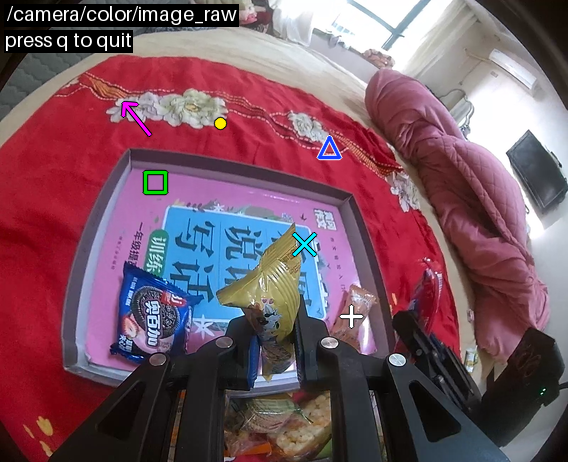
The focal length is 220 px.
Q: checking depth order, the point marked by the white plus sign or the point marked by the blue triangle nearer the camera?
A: point marked by the white plus sign
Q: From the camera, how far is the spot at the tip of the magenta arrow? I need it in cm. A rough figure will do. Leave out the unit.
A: 24
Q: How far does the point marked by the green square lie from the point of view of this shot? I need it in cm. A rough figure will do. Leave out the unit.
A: 21
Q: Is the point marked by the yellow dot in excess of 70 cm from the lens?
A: no
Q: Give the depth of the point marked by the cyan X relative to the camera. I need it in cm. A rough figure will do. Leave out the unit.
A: 25
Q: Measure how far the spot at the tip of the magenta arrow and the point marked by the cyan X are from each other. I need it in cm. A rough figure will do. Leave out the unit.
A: 37
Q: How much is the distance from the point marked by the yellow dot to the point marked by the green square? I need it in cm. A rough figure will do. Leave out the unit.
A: 15
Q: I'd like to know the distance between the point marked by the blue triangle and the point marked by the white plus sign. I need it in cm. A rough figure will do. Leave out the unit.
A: 32
